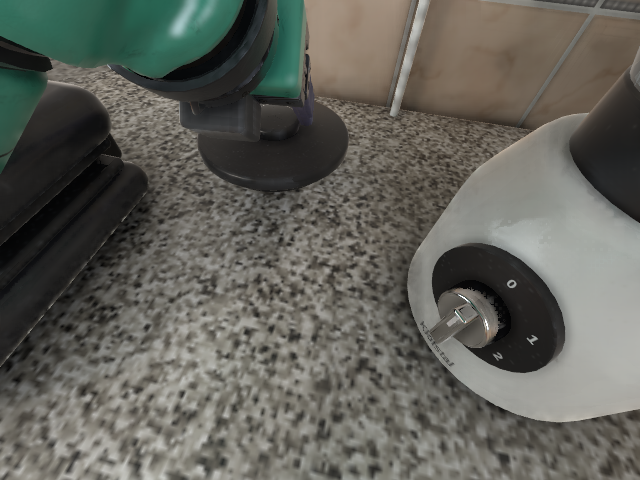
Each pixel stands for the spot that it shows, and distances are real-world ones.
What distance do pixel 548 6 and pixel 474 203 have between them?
343 mm

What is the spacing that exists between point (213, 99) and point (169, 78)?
20 millimetres

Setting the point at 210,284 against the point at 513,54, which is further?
the point at 513,54

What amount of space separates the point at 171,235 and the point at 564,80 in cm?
52.4

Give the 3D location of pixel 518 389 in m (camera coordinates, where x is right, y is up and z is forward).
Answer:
(0.117, -0.088, 0.167)

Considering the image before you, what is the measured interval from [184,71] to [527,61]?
0.45 m

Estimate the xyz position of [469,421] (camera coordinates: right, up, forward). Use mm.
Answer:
(104, -126, 196)

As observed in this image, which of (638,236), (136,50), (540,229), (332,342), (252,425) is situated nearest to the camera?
(136,50)

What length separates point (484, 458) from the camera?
0.18 metres

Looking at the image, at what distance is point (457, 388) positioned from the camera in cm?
20.9

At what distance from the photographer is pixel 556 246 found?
0.12 meters

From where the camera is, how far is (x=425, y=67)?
0.40m

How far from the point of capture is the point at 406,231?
295 millimetres

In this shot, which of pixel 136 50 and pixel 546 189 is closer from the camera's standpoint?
pixel 136 50

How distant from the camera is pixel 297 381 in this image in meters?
0.21

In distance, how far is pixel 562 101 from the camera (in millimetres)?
394

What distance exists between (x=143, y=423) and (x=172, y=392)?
0.02 meters

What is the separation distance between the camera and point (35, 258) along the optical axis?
204mm

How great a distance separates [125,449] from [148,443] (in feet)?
0.04

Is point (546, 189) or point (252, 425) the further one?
point (252, 425)

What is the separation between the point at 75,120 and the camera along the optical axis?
0.20 metres

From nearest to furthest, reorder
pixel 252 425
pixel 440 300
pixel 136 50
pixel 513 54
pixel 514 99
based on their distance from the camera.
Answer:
pixel 136 50 < pixel 440 300 < pixel 252 425 < pixel 513 54 < pixel 514 99

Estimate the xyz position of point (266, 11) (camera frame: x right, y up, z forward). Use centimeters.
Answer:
(-1.8, 7.5, 9.3)
